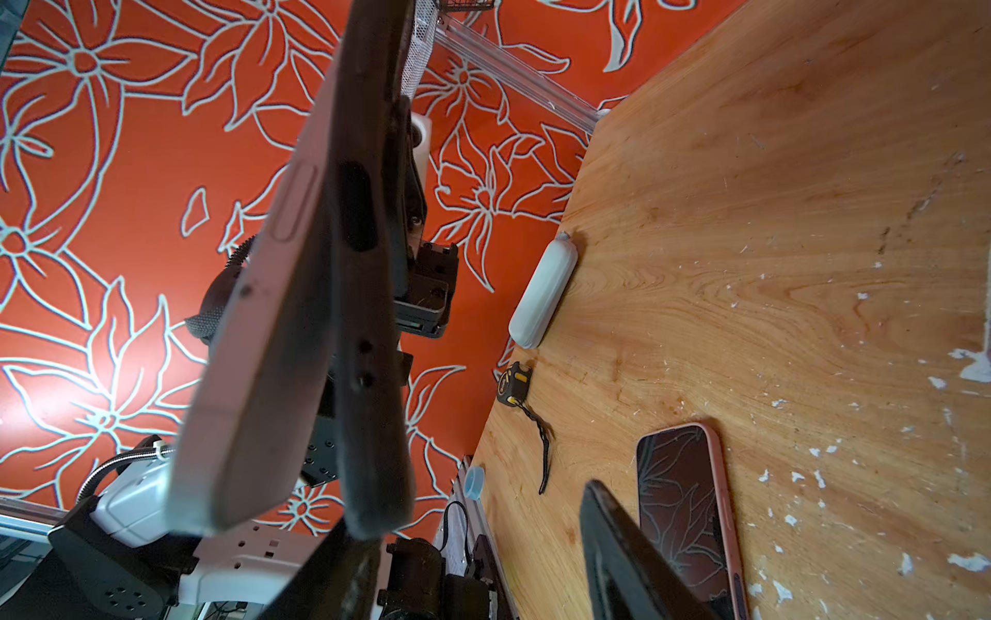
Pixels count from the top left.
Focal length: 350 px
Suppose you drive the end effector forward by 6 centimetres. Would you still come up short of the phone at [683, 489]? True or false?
true
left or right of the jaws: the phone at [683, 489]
right
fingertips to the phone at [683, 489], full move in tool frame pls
14.4 centimetres to the right, 14.0 centimetres down, 10.9 centimetres forward
